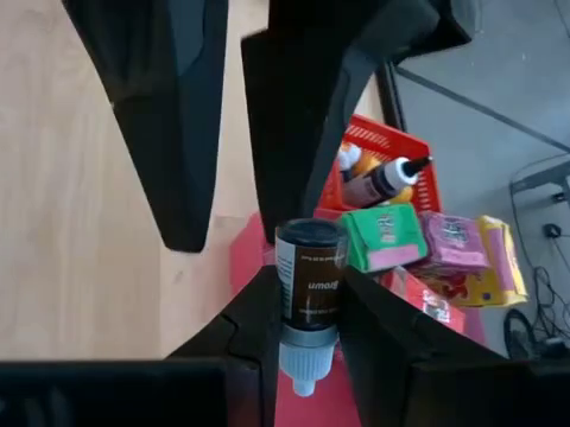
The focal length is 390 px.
What distance separates the cap at (x=301, y=363) from the camera?
99 mm.
How far is the surface at (x=71, y=244) from the small dark bottle at (x=310, y=279)?
238 mm.
Looking at this photo, what's the depth of the surface at (x=16, y=206)?
256 mm.
